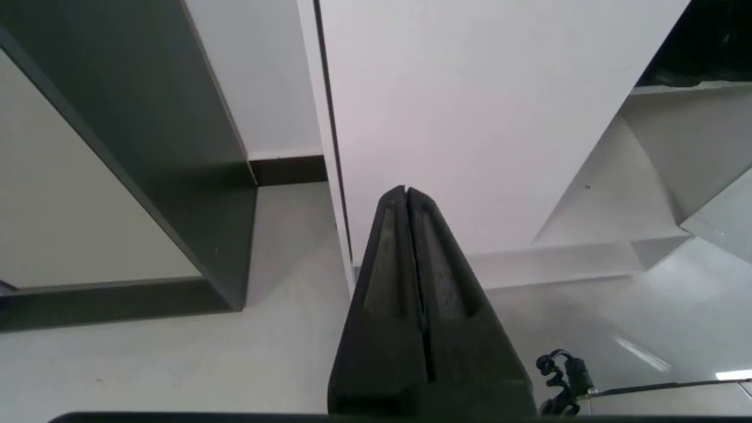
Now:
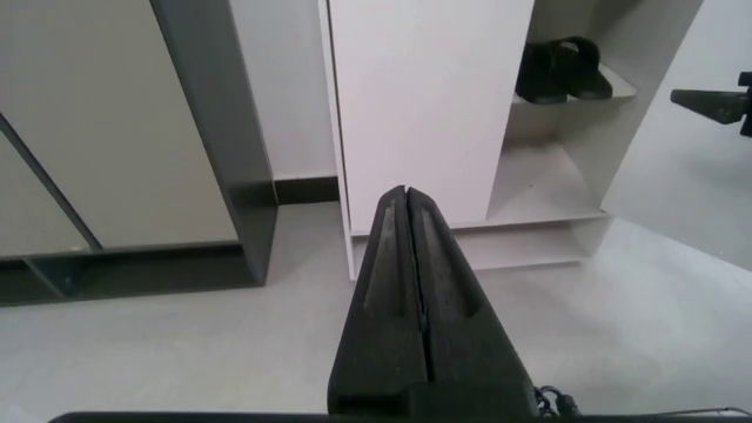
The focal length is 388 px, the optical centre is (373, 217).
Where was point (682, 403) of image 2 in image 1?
out of view
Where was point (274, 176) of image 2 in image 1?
[249, 156]
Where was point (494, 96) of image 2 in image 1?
[587, 103]
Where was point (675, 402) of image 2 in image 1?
out of view
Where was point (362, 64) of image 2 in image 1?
[376, 58]
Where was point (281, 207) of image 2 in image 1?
[261, 189]
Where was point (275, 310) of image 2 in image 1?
[258, 341]
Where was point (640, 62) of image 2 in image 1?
out of view
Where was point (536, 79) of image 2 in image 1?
hidden
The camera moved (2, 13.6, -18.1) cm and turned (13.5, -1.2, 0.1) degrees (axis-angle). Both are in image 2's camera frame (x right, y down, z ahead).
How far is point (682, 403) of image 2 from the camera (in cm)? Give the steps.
Match in image 1: out of view, so can't triangulate
Estimated depth: about 55.4 cm
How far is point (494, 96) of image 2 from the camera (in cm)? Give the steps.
Match in image 1: (587, 103)
Lens distortion: small
With the camera's turn undone = (587, 103) rotated by (-13.5, 1.2, -0.1) degrees = (589, 196)
Parallax in y = 196 - 96 = 100 px
Pixels from centre = 196 - 217 = -21 px
Depth = (focal length * move down - pixels from centre * move ahead) / parallax = (388 * 13.6 - (-21) * (-18.1)) / 100 = (5276.8 - 380.1) / 100 = 4896.7 / 100 = 49.0 cm
